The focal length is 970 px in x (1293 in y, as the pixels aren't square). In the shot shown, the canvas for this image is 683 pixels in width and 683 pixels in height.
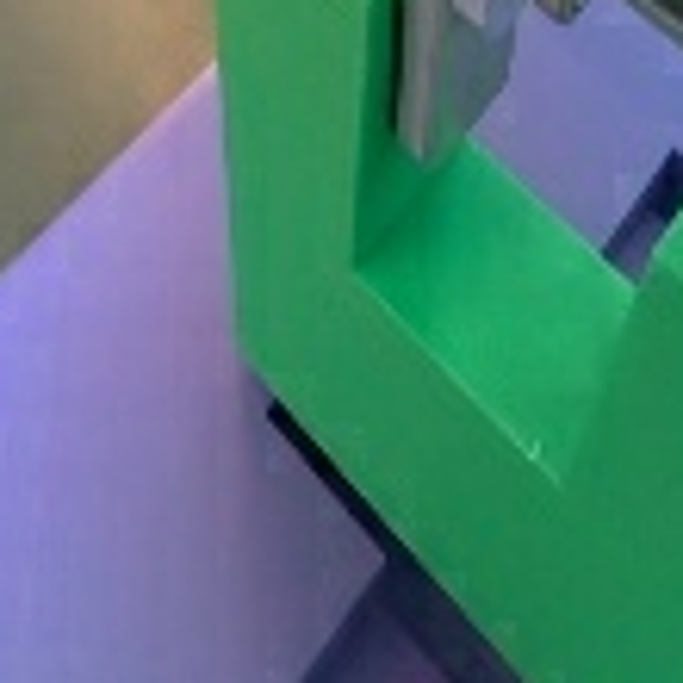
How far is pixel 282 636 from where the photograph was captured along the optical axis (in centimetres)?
19.3

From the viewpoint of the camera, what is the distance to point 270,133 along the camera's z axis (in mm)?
153

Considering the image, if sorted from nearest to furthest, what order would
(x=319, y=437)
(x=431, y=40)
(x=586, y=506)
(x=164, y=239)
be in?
(x=431, y=40) → (x=586, y=506) → (x=319, y=437) → (x=164, y=239)

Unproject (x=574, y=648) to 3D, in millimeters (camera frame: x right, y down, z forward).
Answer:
(39, 38, 168)

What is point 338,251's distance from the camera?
157 millimetres

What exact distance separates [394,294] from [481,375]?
17 mm

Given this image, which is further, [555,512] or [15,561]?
[15,561]

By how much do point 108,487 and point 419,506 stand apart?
2.59 inches

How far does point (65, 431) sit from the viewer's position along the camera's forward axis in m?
0.207

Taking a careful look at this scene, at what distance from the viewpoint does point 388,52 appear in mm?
131

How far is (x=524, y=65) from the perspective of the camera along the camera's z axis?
24.9cm

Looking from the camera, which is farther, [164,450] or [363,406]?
[164,450]

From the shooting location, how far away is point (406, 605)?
0.221 metres

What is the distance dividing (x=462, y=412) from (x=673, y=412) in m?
0.040

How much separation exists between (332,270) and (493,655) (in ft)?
0.291

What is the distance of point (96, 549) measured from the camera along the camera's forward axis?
19.7 centimetres

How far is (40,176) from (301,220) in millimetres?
162

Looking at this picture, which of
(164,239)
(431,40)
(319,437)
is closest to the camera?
(431,40)

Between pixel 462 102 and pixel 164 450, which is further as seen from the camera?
pixel 164 450

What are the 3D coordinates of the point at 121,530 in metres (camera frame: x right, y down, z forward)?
(-0.045, 0.029, 0.199)

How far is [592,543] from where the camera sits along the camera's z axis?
0.483 feet

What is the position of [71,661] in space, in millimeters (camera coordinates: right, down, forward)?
(-52, 46, 189)
